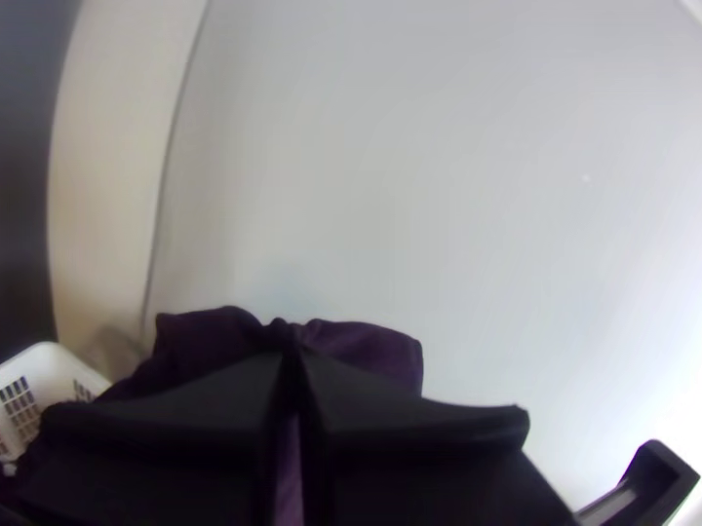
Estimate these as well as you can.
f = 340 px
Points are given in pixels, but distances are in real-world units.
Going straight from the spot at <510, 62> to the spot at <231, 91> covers 51.0 cm.
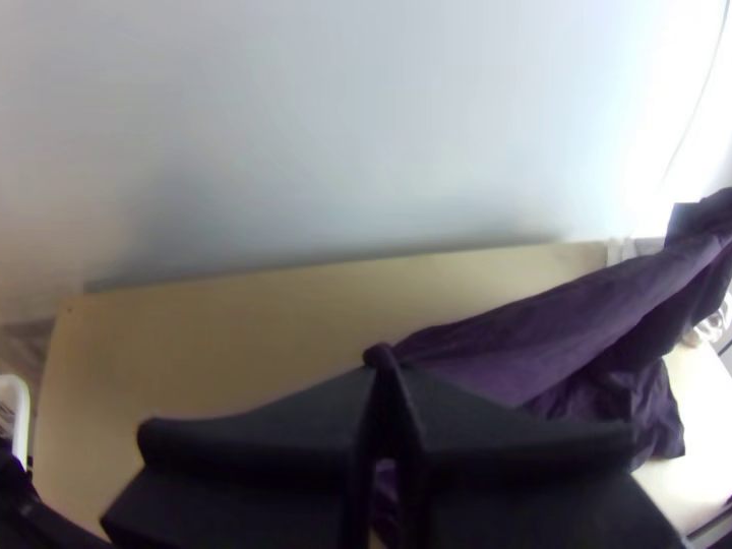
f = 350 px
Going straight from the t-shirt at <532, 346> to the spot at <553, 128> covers 57.8 cm.
